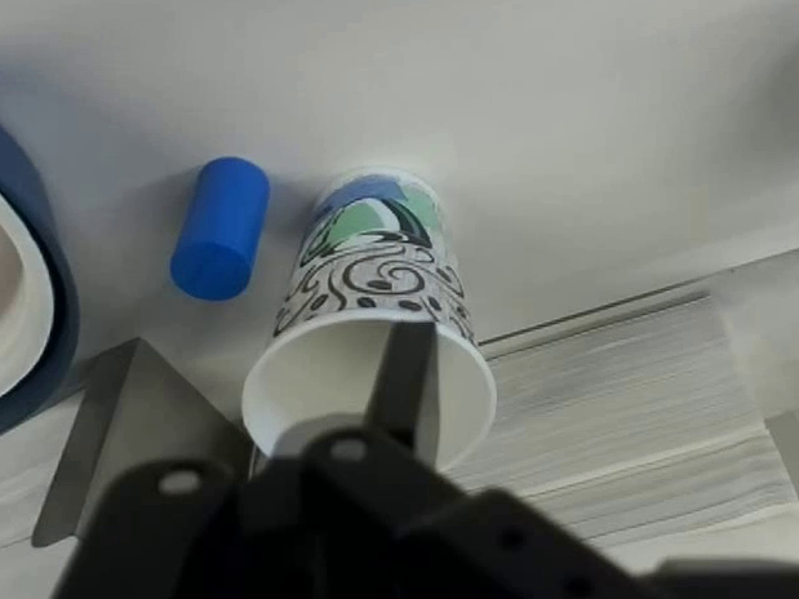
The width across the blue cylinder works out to 3 cm.
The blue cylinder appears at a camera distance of 35 cm.
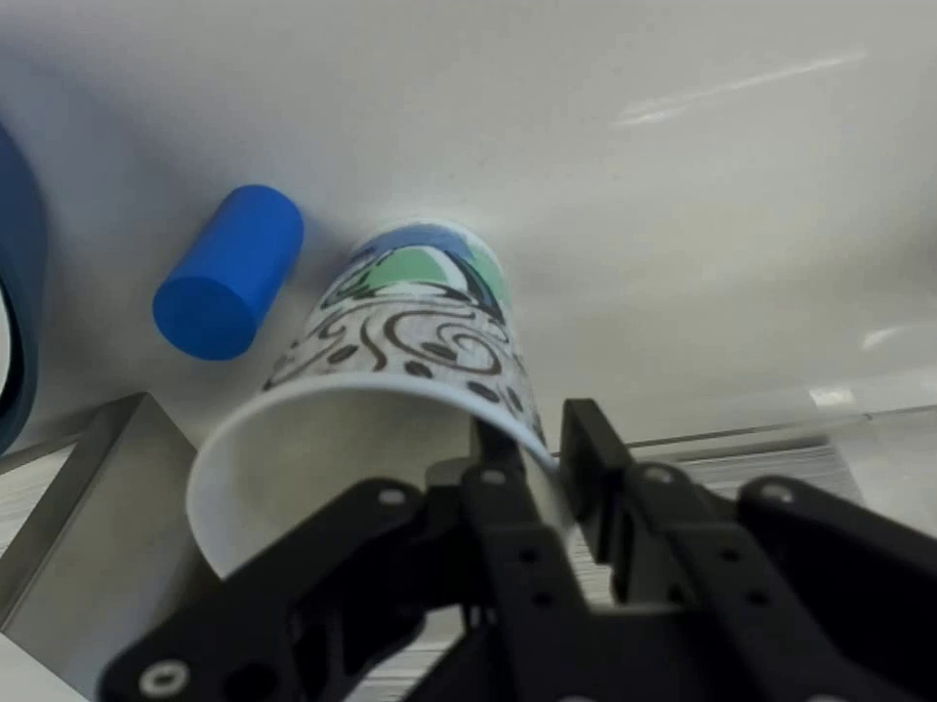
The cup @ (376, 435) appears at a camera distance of 21 cm.
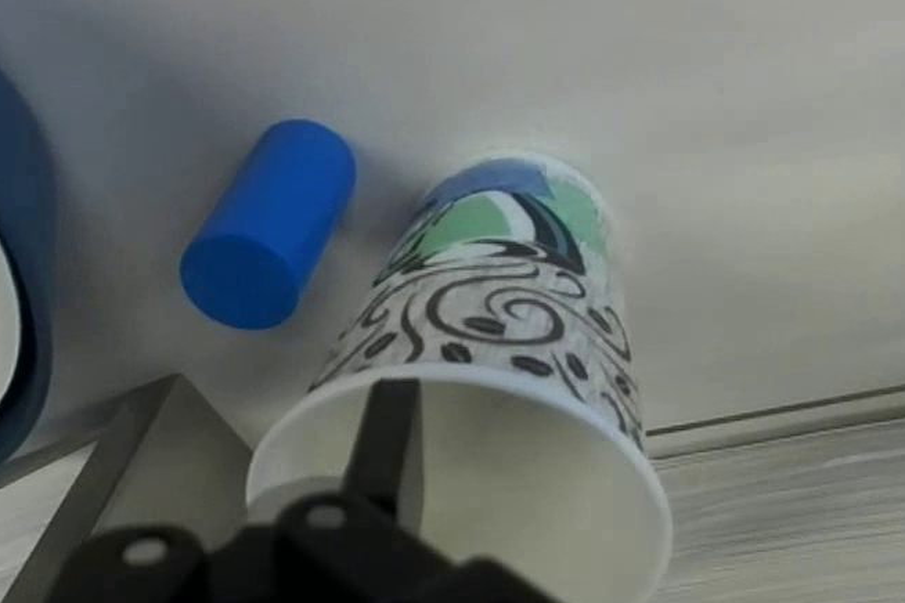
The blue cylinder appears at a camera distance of 23 cm.
